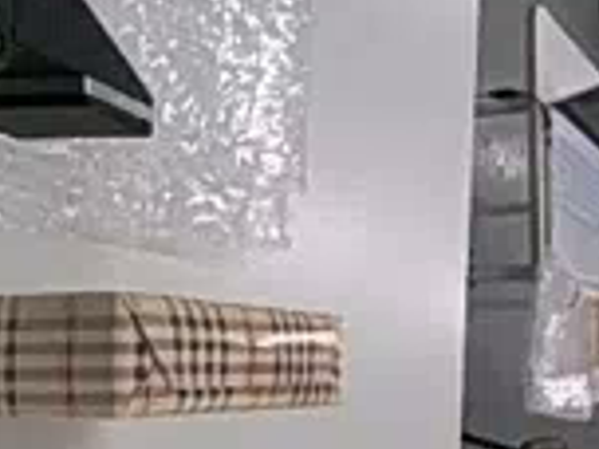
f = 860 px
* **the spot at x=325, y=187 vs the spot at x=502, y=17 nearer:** spot at x=325, y=187
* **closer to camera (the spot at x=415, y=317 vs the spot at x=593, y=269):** spot at x=415, y=317
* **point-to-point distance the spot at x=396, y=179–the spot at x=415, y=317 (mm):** 97
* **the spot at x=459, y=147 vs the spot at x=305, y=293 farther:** spot at x=459, y=147
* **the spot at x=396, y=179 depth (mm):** 590
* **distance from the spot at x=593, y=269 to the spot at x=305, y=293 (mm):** 982
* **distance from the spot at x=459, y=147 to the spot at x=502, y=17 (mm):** 2674
